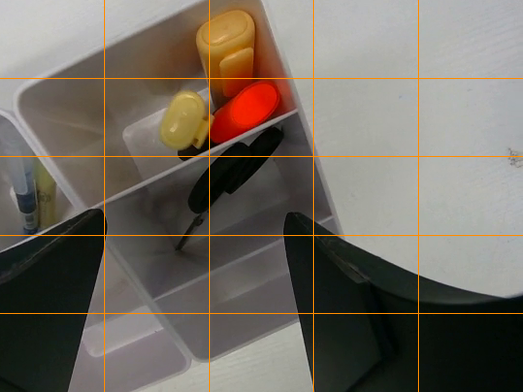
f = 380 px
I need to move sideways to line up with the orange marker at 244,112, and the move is 20 millimetres right.
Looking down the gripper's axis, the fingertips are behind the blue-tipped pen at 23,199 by 28 millimetres.
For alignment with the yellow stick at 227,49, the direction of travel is right.
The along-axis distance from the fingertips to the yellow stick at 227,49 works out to 46 millimetres.
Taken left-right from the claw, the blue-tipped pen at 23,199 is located 87 millimetres left.
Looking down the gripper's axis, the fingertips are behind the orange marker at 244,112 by 36 millimetres.
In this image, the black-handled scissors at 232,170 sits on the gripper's right.
